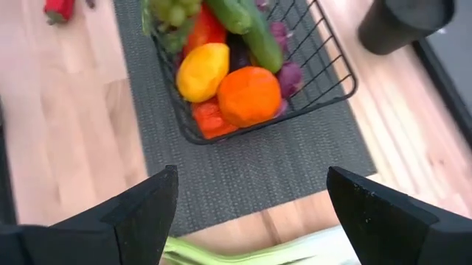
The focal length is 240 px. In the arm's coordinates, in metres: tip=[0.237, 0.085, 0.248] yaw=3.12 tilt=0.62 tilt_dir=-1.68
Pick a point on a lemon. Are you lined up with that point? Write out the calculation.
Lemon: at (203, 71)
Going straight down, the gripper lands at: (230, 189)
Offset right in the picture ≈ -0.039 m
Offset up in the picture ≈ 0.128 m
Picture right, in the arm's axes = (cos(yaw), sin(yaw)) = (cos(3.12), sin(3.12)) = (-1.000, 0.022)
Picture up, in the arm's axes = (-sin(yaw), cos(yaw)) = (-0.022, -1.000)
Move = offset right * picture right + offset up * picture up = -0.039 * (-1.000, 0.022) + 0.128 * (-0.022, -1.000) = (0.036, -0.129) m
Goal = tip + move = (0.237, 0.085) + (0.036, -0.129) = (0.273, -0.044) m
Distance to move = sqrt(0.036^2 + (-0.129)^2) = 0.134 m
Lined up (within 0.02 m)? 0.134 >= 0.02, so no
